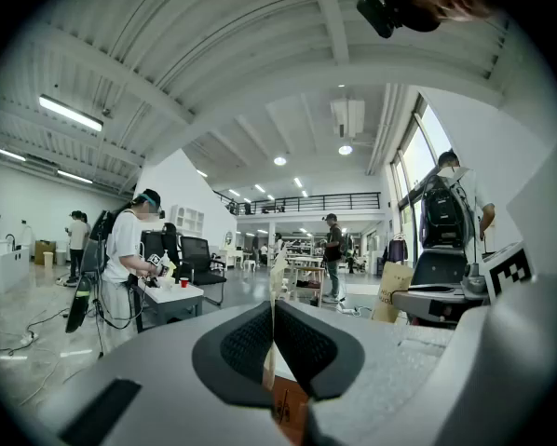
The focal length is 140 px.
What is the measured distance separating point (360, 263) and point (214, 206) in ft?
21.930

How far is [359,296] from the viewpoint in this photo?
2.476 meters

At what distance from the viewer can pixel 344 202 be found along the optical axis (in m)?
5.837

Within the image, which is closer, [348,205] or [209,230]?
[209,230]

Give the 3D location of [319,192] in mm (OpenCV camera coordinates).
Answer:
(1909, -1456, 6478)

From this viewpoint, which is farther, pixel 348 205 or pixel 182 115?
pixel 348 205

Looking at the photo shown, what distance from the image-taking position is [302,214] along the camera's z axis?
6073 mm

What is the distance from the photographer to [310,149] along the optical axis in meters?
5.977

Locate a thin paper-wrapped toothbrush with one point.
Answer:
(275, 289)

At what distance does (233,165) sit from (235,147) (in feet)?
4.292

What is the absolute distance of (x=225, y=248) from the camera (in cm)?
479.4

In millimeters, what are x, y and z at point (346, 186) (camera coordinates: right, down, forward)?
(3054, -1658, 5993)

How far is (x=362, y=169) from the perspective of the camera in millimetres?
5561

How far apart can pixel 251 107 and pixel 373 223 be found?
624.6 centimetres

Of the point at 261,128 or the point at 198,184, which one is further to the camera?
the point at 261,128

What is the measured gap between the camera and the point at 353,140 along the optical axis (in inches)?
187.33

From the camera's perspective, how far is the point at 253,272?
4626 mm

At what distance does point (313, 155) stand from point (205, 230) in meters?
5.696
